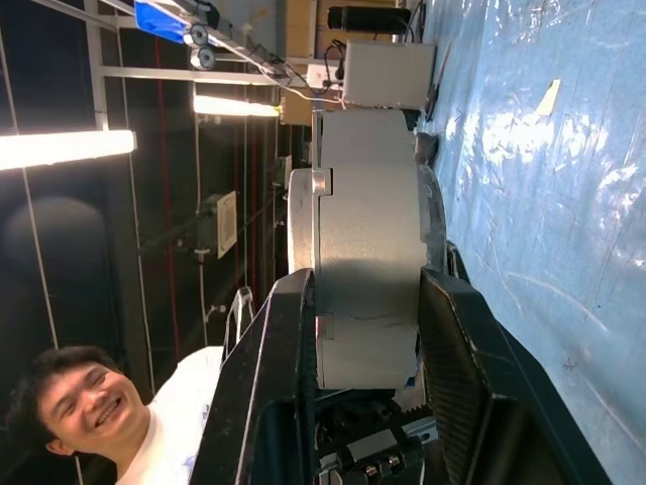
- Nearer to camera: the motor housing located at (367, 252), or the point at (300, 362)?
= point at (300, 362)
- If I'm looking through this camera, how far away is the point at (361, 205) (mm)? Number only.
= 96
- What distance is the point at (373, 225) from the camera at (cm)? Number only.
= 9.5
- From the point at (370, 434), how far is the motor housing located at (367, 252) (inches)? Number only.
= 3.5
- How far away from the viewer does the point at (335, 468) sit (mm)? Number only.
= 140
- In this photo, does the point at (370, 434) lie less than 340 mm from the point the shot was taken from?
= yep
